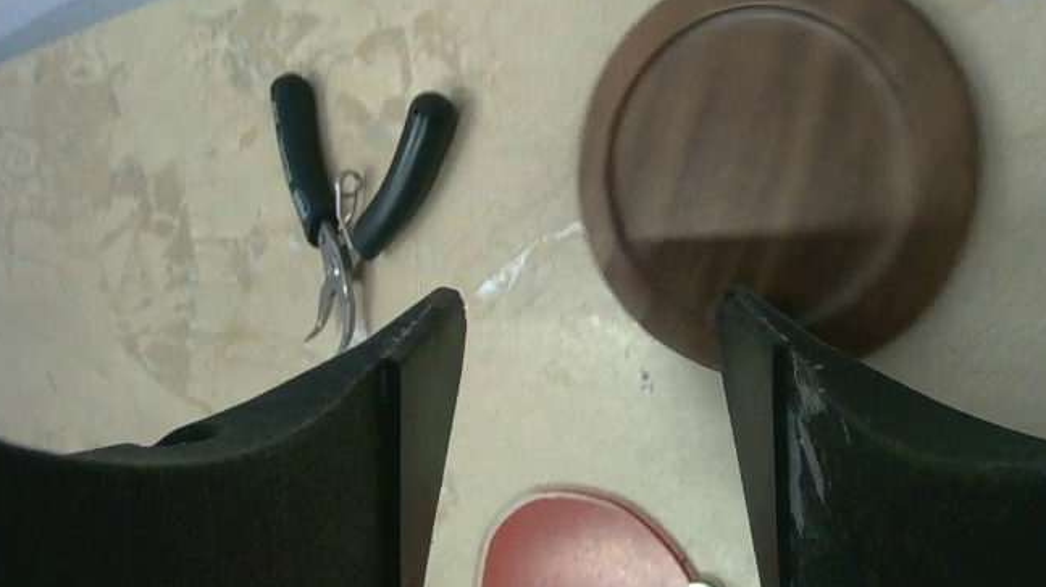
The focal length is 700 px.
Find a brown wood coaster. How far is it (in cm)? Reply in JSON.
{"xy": [783, 147], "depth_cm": 14.8}
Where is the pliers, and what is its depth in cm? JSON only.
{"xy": [351, 236], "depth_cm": 22.8}
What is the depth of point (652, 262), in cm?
16.3
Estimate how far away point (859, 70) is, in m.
0.14
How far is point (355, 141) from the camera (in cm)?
23.3
